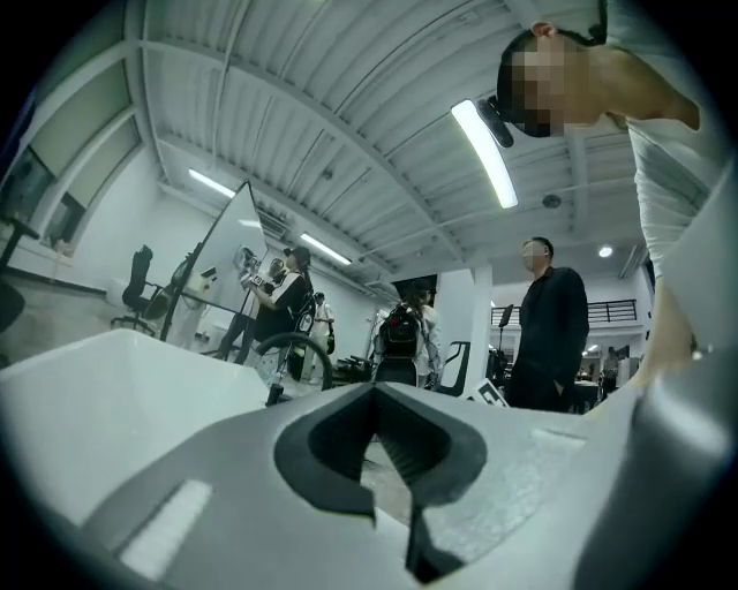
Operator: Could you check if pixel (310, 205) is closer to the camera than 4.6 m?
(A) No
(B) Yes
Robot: B
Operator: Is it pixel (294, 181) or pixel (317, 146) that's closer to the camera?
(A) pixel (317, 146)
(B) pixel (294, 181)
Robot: A
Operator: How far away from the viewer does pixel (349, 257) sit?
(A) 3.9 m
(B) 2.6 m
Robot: A
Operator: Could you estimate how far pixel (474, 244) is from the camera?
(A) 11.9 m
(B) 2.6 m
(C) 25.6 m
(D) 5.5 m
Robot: B
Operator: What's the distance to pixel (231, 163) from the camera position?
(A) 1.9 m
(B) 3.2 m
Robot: A
